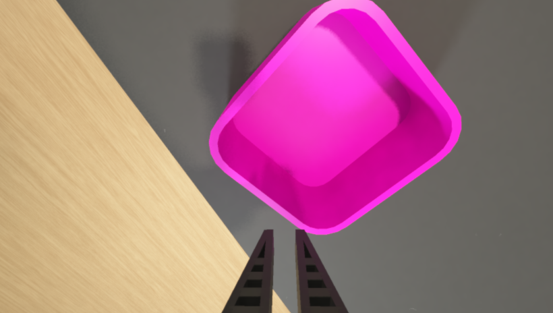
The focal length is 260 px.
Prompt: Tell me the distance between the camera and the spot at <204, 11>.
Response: 20.0 cm

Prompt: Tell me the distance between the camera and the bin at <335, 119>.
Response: 23.5 cm

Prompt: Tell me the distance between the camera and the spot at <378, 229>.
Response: 29.9 cm

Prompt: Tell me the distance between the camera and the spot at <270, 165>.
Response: 24.3 cm

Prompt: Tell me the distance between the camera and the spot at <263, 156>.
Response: 24.6 cm

